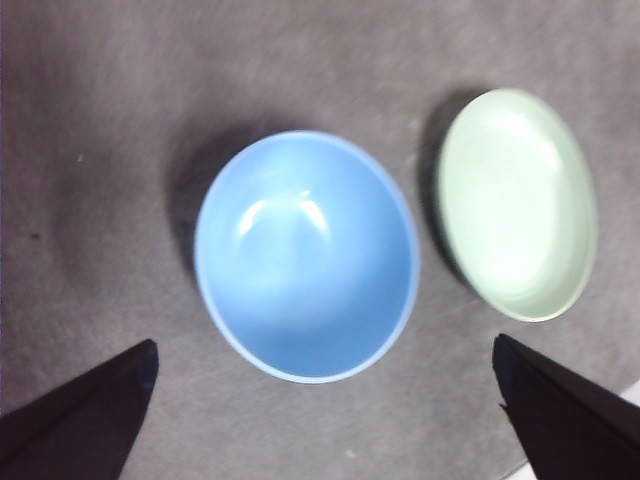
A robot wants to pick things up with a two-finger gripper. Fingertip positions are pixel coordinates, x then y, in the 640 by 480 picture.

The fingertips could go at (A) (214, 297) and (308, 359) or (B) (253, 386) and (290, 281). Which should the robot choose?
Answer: B

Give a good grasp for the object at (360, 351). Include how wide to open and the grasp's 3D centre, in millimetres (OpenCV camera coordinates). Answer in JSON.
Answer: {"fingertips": [[246, 391], [279, 271]], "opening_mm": 69, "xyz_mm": [-36, 51, 258]}

